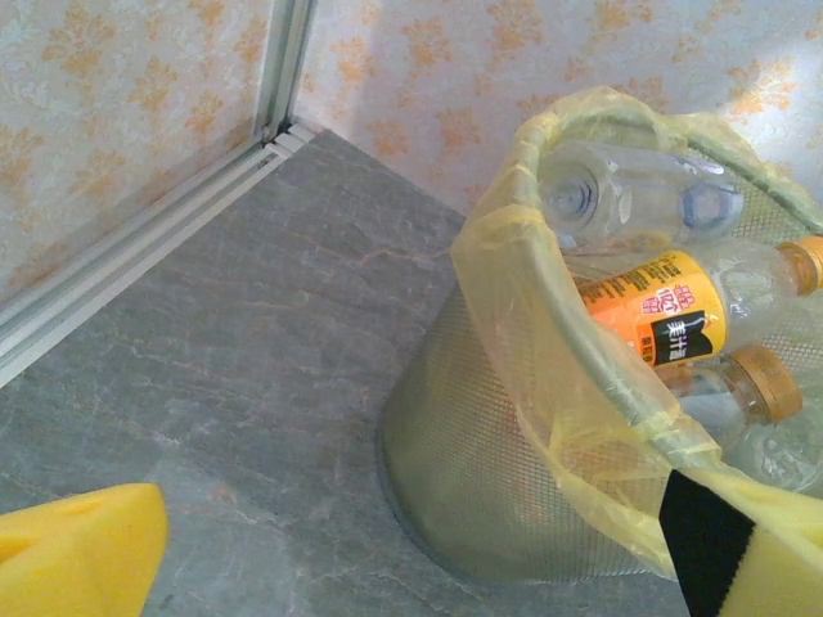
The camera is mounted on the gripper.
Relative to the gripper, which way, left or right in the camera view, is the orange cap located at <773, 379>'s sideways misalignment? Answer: Right
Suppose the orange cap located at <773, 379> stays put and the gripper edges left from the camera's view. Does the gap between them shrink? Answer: No
